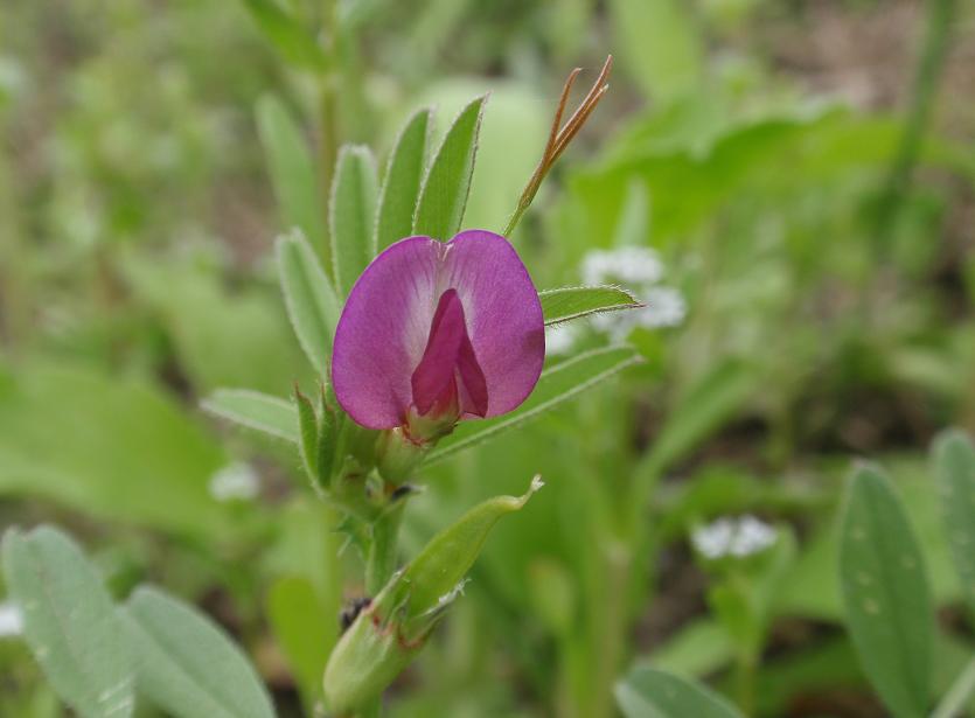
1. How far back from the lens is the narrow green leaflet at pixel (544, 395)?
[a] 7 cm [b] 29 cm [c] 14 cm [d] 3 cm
[c]
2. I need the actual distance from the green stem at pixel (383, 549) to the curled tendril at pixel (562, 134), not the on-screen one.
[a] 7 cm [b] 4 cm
[b]
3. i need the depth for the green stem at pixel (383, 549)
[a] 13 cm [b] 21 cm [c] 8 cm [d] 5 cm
[a]
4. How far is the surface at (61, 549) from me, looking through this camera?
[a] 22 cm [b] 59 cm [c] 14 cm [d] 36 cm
[c]
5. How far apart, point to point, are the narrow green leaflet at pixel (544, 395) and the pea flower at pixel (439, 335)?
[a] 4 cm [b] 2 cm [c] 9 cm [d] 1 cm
[b]
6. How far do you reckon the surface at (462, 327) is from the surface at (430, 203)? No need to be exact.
1 cm
